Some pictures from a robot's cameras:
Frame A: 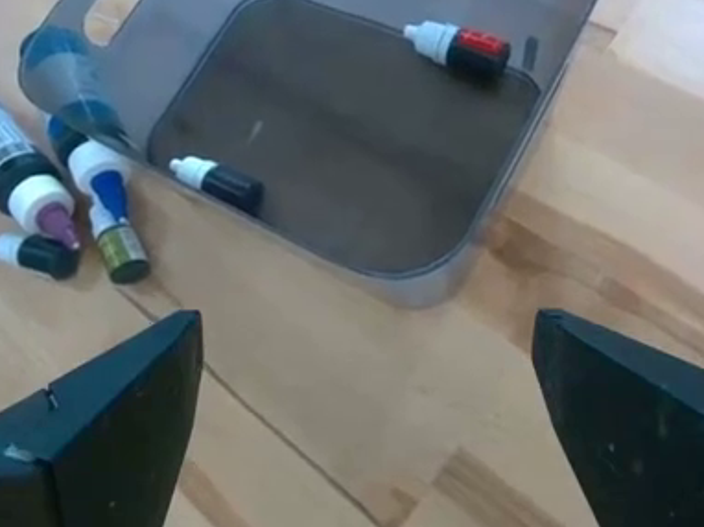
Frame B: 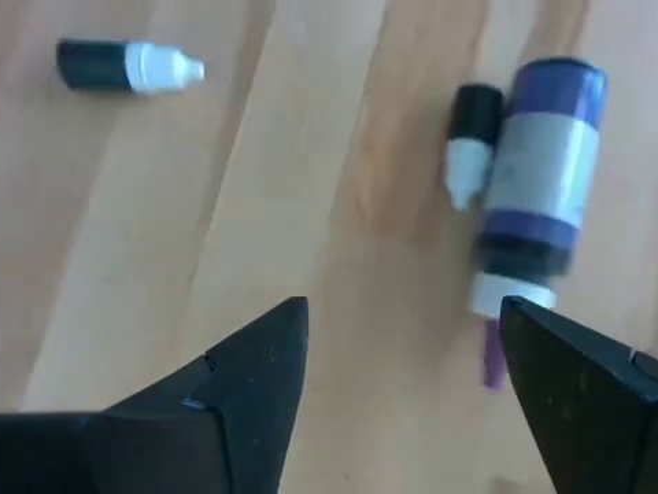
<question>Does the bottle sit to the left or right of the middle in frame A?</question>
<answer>left</answer>
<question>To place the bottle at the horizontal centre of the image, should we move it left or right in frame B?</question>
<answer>left</answer>
